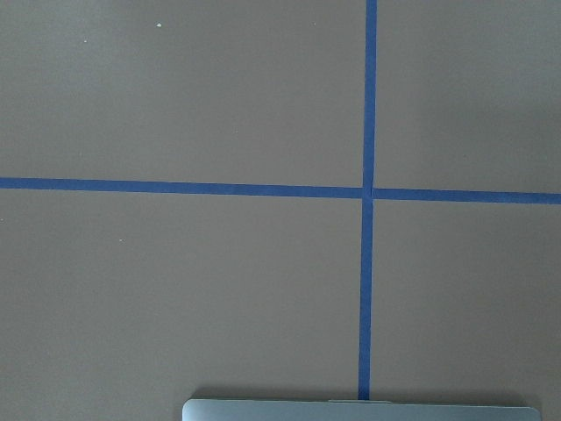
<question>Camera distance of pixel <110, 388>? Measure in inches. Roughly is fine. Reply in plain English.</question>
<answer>The estimated depth of pixel <110, 388> from the camera is 14 in.</answer>
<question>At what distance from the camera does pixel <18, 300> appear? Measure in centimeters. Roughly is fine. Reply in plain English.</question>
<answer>In this image, the depth of pixel <18, 300> is roughly 36 cm.</answer>
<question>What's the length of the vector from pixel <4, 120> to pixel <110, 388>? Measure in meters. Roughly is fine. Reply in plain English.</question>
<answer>Between pixel <4, 120> and pixel <110, 388>, the distance is 0.26 m.</answer>
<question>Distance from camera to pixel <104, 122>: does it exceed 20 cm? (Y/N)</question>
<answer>Y.</answer>
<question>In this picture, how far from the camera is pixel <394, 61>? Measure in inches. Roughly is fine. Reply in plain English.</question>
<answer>In this image, the depth of pixel <394, 61> is roughly 14 in.</answer>
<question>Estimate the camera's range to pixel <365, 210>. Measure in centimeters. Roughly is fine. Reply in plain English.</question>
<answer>Measured from the camera, pixel <365, 210> is 36 cm away.</answer>
